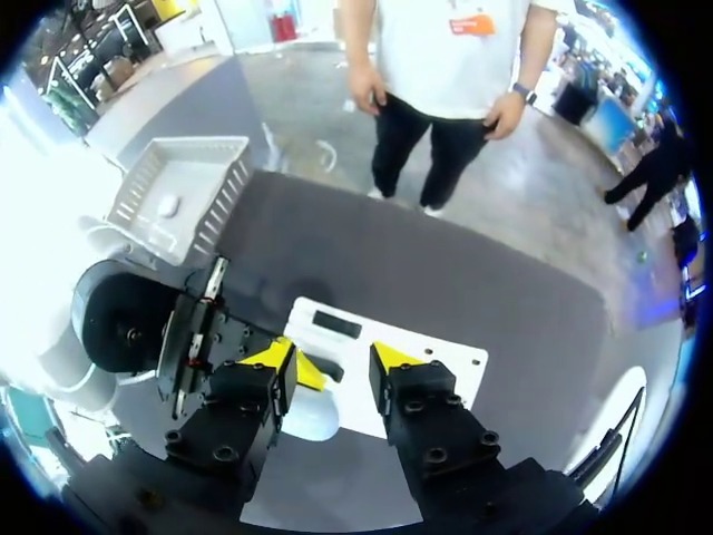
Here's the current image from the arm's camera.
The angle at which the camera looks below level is 74°.
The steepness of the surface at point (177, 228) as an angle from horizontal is 1°.
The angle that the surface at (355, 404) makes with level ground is 1°.
